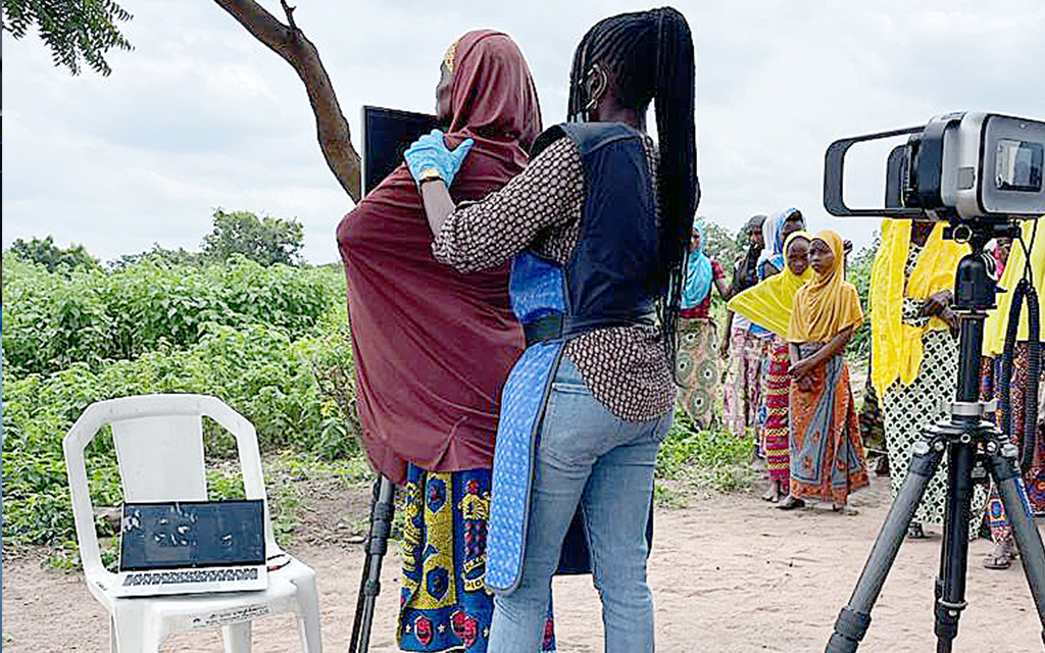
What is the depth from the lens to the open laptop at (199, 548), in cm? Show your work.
Opposite edges: (119, 550), (266, 546)
Real size across the line of sight ≈ 30.9 cm
Apparent size = √((266 - 119)² + (550 - 546)²) = 147 px
Focal length ≈ 1170 px
Distance from the camera = focal length · real size / apparent size = 1170 · 30.9 / 147 = 245.9 cm
